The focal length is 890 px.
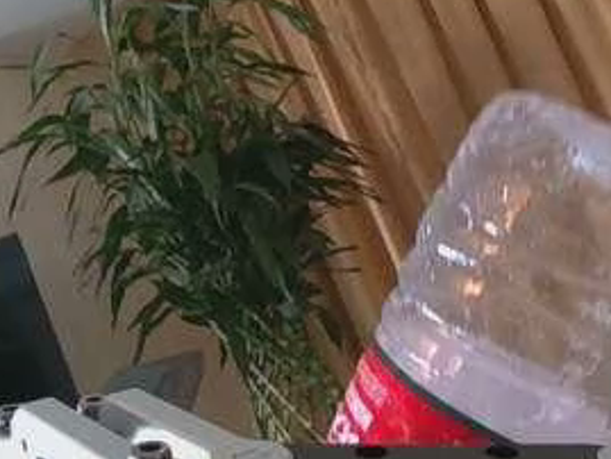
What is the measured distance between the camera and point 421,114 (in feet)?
8.446

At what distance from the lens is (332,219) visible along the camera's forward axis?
284.0 cm

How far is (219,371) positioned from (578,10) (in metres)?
1.521

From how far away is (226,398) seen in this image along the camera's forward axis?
3.078 meters

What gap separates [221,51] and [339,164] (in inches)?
16.86

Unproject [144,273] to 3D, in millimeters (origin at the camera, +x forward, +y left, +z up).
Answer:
(2302, 402, -109)

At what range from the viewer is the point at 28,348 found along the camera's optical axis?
2.443 meters

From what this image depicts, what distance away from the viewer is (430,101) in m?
2.548

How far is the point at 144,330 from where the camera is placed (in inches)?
86.81

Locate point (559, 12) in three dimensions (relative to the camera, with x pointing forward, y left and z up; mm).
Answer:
(2245, -666, 566)

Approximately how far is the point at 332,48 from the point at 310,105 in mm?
200

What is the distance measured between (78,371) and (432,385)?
259.7 centimetres

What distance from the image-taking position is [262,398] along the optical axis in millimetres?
2155

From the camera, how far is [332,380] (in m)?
2.204

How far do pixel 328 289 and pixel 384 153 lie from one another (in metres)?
0.505

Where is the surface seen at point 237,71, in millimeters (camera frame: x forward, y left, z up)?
(2306, 173, 412)

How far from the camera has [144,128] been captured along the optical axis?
2213 millimetres
